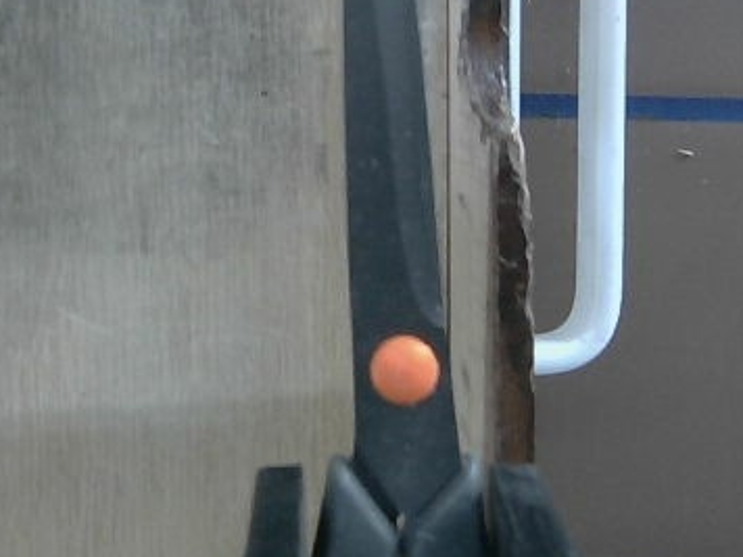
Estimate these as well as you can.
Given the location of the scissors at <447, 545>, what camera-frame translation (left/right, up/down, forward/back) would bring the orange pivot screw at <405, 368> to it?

right by 0.3 inches, down by 1.1 inches, forward by 0.1 inches

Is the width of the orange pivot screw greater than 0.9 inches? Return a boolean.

false

